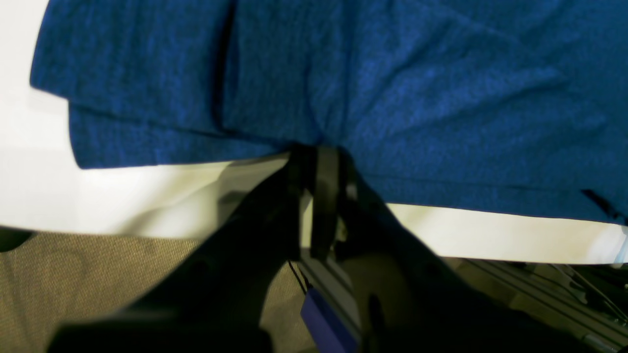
Prompt: What's the range from the camera to point 550,168? Reply in plain English.
Response: 0.192 m or so.

Prompt: Point 596,167 is how far from the camera? Reply in plain English.
Response: Around 0.206 m.

Prompt: Which one is closer up, point 460,45 or point 162,44? Reply in plain English.
Response: Closer: point 162,44

Prompt: Say the depth of point 471,238. Reply in plain English.
Response: Roughly 0.193 m.

Prompt: Distance between point 596,167 and point 45,90 please
Reply in plain English.
Response: Just about 0.330 m.

